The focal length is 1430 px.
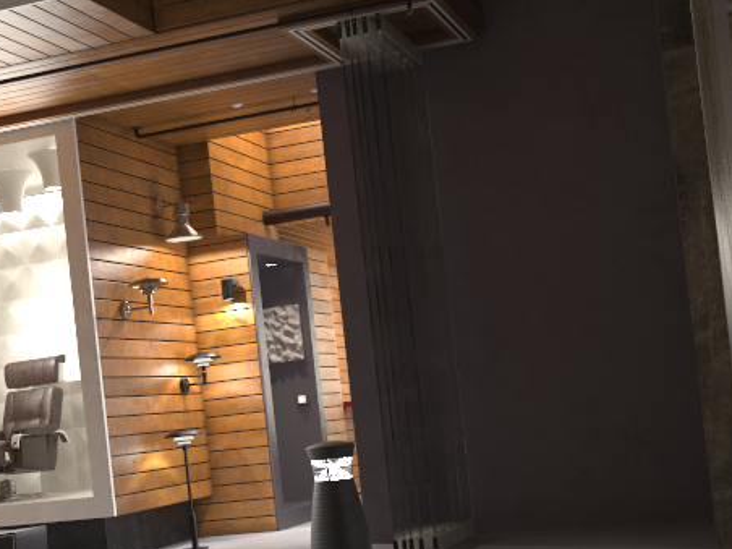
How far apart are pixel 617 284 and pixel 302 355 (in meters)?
4.13

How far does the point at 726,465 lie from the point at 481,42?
3513 millimetres

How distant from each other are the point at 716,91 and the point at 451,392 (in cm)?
245

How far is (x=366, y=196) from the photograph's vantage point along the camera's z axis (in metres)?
7.96

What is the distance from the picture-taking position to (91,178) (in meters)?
9.80

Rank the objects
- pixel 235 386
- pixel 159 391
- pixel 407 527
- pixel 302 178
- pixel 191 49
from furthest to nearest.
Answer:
pixel 302 178, pixel 235 386, pixel 159 391, pixel 191 49, pixel 407 527

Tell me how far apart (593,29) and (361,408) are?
107 inches

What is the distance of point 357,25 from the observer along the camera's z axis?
8.04 m

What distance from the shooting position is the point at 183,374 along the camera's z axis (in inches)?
426

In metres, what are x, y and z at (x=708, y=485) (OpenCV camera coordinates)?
(2.01, 1.24, 8.49)

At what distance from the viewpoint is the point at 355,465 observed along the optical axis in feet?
52.8

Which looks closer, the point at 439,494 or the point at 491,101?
the point at 439,494

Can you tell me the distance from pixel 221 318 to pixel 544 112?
339cm

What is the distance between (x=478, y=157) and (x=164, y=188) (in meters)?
2.98

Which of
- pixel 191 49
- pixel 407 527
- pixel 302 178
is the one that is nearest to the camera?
pixel 407 527

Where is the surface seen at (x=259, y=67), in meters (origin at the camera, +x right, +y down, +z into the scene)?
(-0.67, -1.29, 9.12)

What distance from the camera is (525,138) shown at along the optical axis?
29.3 feet

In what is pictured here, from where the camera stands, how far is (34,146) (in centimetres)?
997

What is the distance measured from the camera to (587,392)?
8.72 m

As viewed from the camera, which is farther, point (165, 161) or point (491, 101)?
point (165, 161)

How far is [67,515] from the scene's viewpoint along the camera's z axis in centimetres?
950

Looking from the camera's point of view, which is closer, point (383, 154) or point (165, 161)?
point (383, 154)

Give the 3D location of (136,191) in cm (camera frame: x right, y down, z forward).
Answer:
(-167, -60, 1048)
